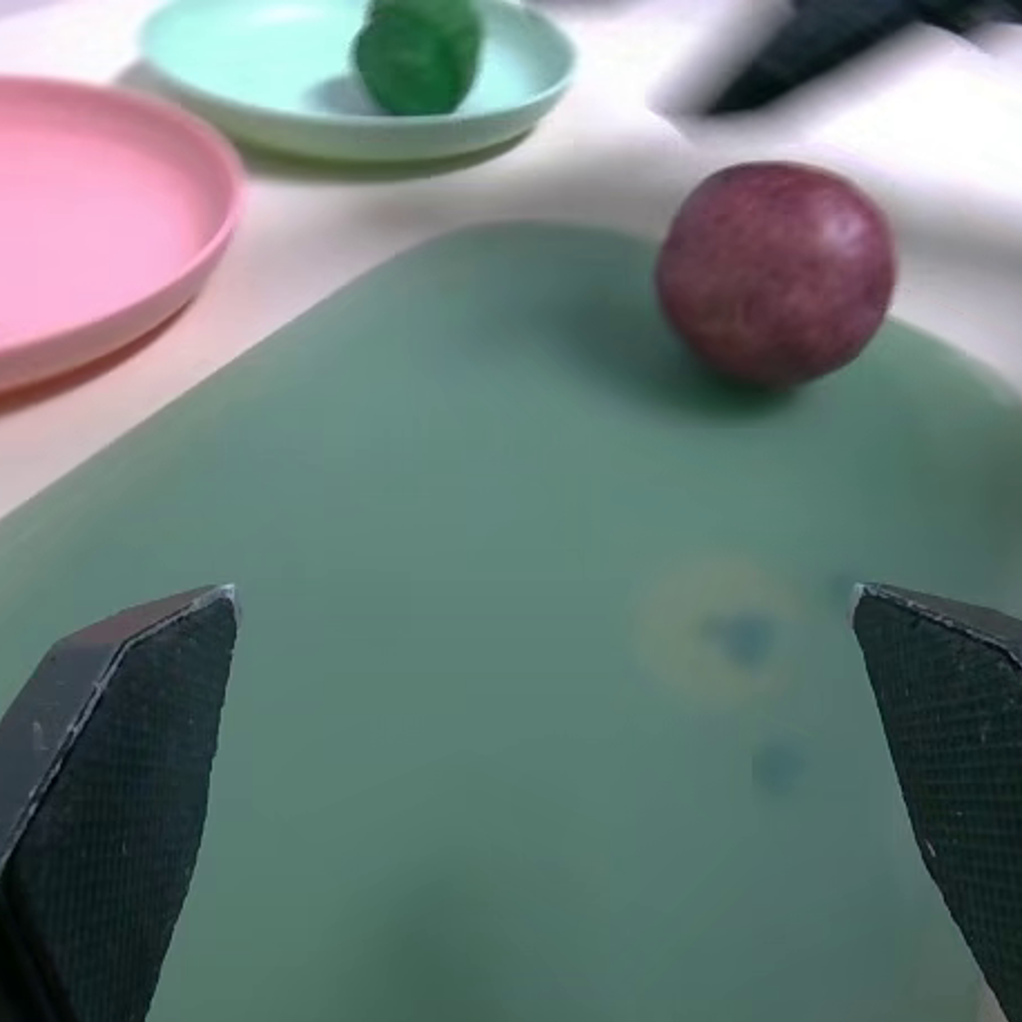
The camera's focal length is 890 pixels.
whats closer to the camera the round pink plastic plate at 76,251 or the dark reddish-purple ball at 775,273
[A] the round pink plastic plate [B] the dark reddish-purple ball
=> B
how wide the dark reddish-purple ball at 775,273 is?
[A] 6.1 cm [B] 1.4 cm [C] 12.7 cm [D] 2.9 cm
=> A
